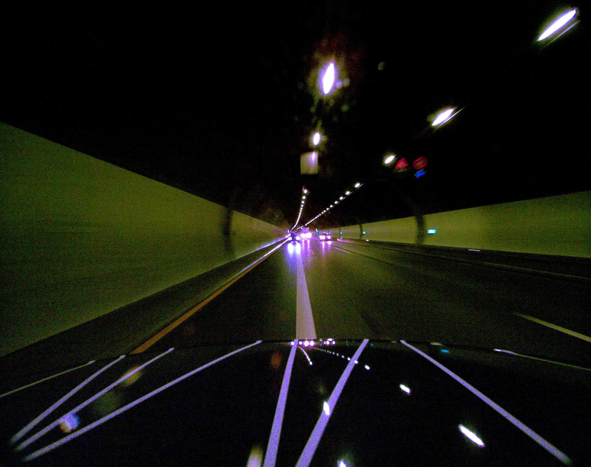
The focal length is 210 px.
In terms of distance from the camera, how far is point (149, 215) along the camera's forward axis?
218 inches

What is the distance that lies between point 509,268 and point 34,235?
40.0 ft

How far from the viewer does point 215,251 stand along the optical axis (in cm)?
966

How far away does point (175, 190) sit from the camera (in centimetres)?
647

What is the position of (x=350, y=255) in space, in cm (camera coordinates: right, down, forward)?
(363, 133, 1395)

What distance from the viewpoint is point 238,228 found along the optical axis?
14.0m

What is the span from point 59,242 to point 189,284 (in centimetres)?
362

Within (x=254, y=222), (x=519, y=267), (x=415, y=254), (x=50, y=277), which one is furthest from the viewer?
(x=254, y=222)

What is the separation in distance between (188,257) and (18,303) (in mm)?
4483

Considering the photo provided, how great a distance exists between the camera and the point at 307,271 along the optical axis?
9.10 metres

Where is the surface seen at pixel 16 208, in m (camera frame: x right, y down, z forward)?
(-3.98, -0.39, 2.96)

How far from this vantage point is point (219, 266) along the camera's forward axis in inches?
378

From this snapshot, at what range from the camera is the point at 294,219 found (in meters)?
77.0

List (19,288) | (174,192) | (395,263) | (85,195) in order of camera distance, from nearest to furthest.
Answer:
(19,288) → (85,195) → (174,192) → (395,263)

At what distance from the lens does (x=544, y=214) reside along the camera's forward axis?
35.2ft

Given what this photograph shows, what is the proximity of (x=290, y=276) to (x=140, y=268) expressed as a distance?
473cm

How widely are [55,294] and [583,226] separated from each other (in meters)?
17.8

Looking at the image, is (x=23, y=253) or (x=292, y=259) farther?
(x=292, y=259)

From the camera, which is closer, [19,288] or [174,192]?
[19,288]

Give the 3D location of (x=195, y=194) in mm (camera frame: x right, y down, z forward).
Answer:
(-3741, -1537, 7691)

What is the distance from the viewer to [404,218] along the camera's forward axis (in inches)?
966

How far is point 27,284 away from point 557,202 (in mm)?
18212

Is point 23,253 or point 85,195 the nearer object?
point 23,253
